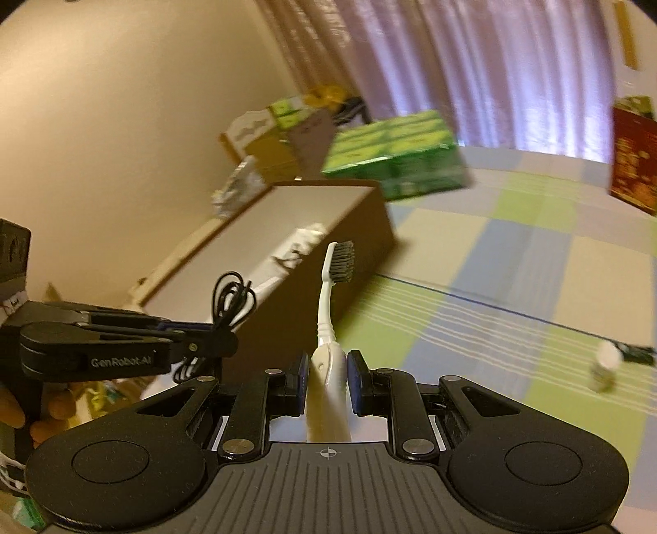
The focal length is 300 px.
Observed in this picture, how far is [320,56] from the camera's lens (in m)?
1.532

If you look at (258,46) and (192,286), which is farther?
(258,46)

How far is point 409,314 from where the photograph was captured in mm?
368

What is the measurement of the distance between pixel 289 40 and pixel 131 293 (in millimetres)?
1856

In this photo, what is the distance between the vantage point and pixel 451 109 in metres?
1.281

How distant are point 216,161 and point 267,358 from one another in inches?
64.94

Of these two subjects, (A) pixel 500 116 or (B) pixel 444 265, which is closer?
(B) pixel 444 265

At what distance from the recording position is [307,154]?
126.8 cm

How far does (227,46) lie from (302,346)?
2007mm

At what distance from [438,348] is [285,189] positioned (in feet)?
1.292

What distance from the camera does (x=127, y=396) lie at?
65.2 cm

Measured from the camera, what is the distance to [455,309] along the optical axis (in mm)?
345

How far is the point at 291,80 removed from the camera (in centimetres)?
178.4

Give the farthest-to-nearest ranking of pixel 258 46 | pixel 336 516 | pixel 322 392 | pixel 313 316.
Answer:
pixel 258 46
pixel 313 316
pixel 322 392
pixel 336 516

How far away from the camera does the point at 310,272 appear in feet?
1.143

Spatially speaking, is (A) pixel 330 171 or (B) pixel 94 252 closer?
(A) pixel 330 171

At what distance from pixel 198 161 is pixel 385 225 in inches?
59.87

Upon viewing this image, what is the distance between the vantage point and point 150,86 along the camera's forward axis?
3.981ft

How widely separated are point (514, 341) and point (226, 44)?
2.127 meters

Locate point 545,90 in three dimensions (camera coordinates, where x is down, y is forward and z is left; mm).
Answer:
(-910, 930, -1024)

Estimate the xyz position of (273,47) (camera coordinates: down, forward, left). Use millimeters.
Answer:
(-1643, 1626, 350)

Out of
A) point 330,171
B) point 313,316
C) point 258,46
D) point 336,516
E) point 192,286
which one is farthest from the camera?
point 258,46

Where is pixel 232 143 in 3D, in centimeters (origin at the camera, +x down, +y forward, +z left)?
(-72.9, 140.2, 46.8)
